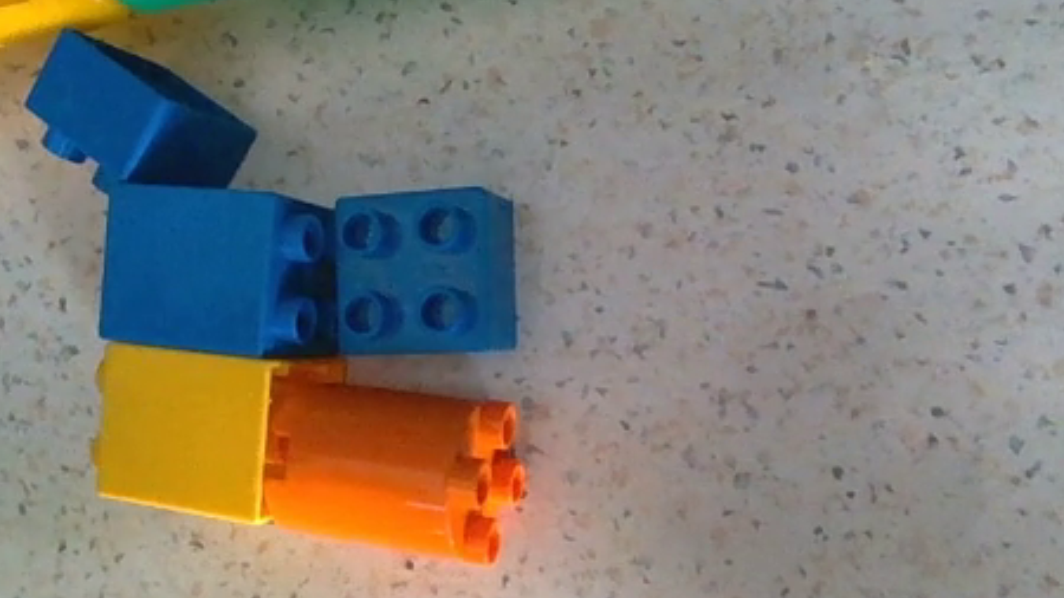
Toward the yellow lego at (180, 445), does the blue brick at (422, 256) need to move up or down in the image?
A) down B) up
A)
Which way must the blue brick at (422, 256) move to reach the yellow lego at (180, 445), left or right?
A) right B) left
B)
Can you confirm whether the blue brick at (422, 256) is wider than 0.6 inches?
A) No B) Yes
B)
